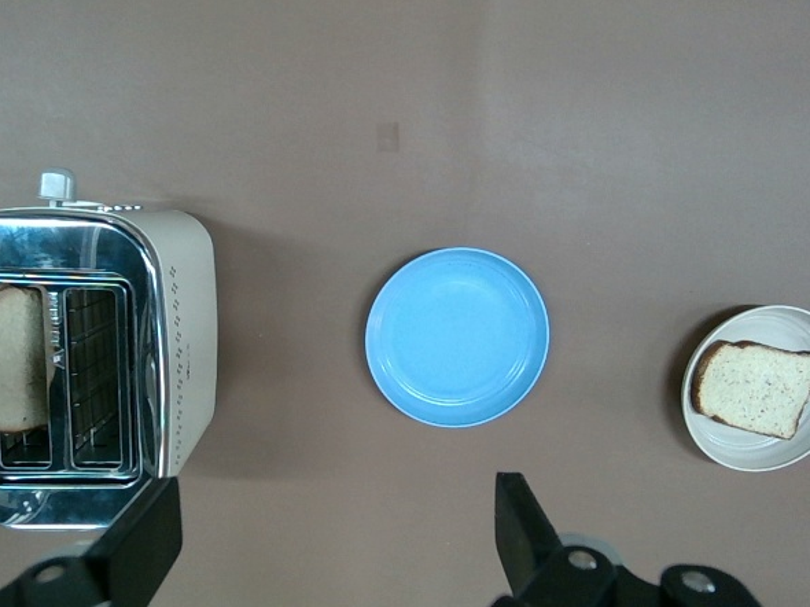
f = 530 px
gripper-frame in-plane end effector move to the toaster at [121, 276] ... left 6.8 inches, then up 1.9 inches
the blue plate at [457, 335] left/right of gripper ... right
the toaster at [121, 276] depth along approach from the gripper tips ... 8.7 inches
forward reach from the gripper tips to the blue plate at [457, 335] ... 16.5 inches
